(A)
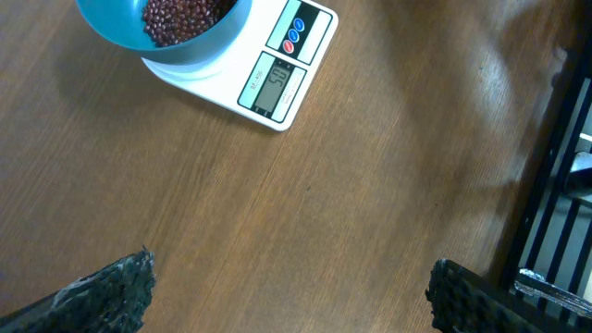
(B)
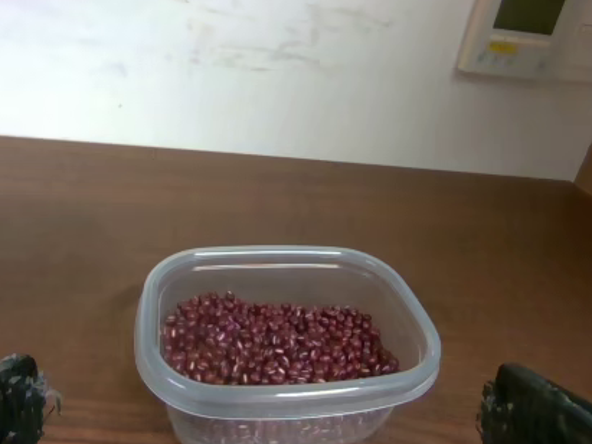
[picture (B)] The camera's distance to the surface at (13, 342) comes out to 0.299 m.
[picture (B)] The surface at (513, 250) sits 0.517 m from the camera.
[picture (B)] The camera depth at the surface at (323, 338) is 0.296 m.
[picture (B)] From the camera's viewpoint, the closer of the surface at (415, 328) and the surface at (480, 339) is the surface at (415, 328).
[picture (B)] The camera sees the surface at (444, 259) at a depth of 0.476 m.
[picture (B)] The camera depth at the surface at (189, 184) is 0.531 m.
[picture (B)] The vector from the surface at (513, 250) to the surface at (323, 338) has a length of 0.312 m.
